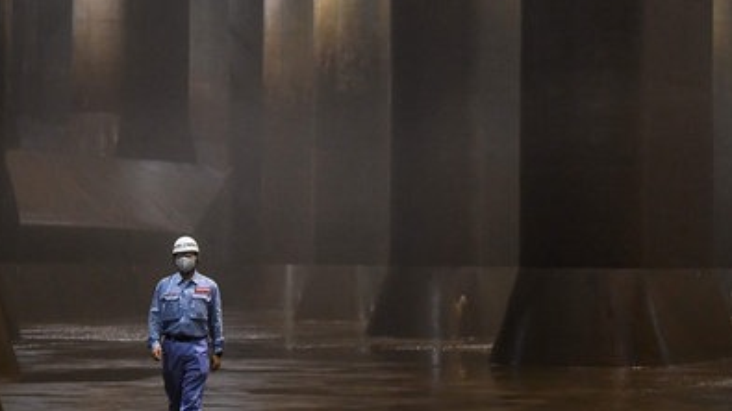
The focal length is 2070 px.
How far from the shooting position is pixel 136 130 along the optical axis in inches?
1806

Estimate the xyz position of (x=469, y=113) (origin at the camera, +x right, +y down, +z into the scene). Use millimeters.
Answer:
(1639, -1449, 32760)

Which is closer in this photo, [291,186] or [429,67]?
[429,67]

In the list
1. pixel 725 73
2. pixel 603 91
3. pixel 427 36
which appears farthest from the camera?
pixel 725 73

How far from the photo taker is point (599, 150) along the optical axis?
25326 mm

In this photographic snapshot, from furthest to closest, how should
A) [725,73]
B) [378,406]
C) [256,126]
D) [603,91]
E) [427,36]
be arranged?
[256,126] > [725,73] > [427,36] > [603,91] > [378,406]

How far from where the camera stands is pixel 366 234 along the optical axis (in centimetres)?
3954

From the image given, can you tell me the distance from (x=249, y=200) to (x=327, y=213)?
1084 centimetres

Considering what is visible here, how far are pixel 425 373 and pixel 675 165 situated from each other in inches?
188

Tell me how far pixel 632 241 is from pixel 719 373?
232cm

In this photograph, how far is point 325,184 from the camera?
131 ft

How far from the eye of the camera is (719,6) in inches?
1617

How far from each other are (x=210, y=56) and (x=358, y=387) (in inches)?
1654

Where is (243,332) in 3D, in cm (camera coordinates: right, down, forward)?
(-205, 213, 3472)

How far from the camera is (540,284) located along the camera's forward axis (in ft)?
83.5

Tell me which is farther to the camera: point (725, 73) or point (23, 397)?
point (725, 73)

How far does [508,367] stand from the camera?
24803 millimetres

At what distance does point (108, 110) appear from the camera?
4561cm

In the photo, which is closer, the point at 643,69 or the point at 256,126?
the point at 643,69

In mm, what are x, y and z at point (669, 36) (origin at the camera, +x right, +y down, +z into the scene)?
(3836, -2141, 26200)

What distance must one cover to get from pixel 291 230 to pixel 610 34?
2265cm

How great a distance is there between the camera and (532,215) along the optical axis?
84.5 ft

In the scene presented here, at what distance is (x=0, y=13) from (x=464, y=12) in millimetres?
7421
